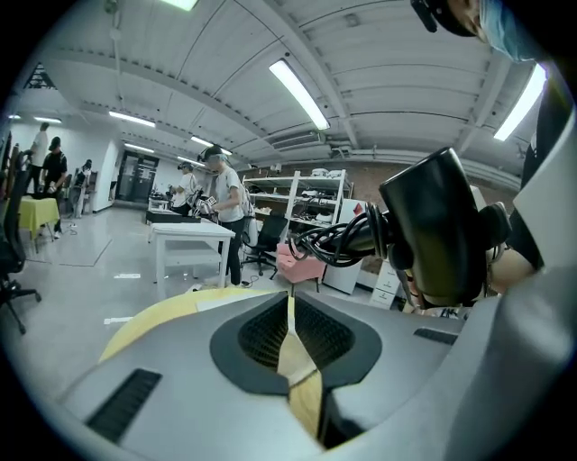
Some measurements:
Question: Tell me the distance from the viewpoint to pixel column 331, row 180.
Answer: Close to 252 cm.

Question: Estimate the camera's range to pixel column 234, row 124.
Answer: Looks like 289 cm.

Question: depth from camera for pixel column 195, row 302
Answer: It's about 30 cm away.

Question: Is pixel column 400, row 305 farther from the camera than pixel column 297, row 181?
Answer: No.

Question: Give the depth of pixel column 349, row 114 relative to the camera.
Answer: That's 188 cm.

